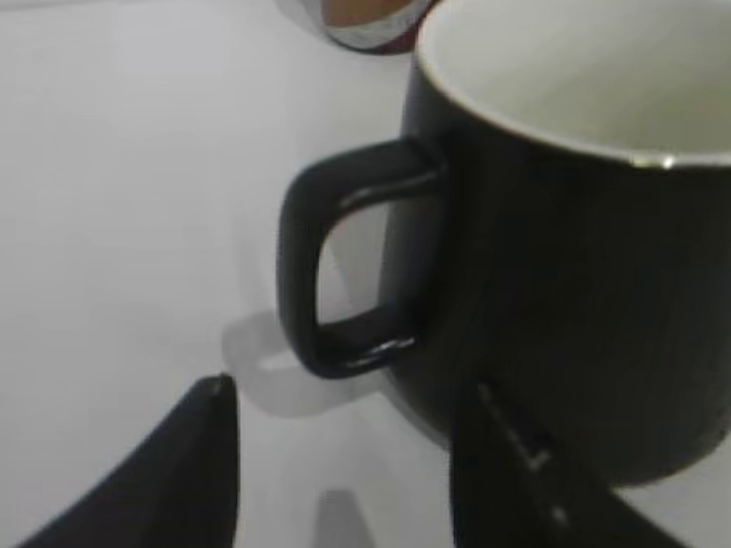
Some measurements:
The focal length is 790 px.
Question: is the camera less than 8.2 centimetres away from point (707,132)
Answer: no

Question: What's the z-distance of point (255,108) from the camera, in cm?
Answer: 30.1 centimetres

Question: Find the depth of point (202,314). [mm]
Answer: 217 millimetres

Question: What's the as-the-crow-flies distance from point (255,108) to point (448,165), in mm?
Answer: 169 millimetres

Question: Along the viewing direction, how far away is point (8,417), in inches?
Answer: 7.5 inches

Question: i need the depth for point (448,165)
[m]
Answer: 0.149 metres

